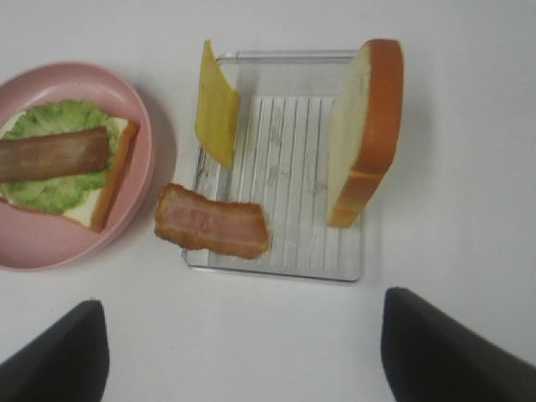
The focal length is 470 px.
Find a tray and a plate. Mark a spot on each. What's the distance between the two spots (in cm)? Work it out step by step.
Tray: pixel (289, 89), depth ~ 43.5 cm
Plate: pixel (8, 236), depth ~ 43.1 cm
Gap in the image plane ~ 29.2 cm
Depth gap = 43.5 - 43.1 = 0.4 cm
Straight-line distance = sqrt(gap in the image plane**2 + depth gap**2) = sqrt(29.2**2 + 0.4**2) = 29.2 cm
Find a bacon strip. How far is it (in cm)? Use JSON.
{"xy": [194, 222], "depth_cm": 34.5}
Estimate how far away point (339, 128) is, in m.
0.35
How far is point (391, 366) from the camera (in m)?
0.11
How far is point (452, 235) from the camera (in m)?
0.37
